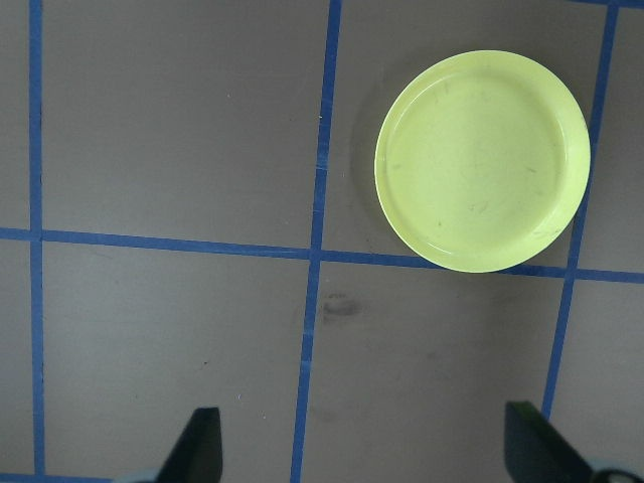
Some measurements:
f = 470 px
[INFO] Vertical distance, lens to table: 16 inches.
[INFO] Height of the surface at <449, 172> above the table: 0 inches.
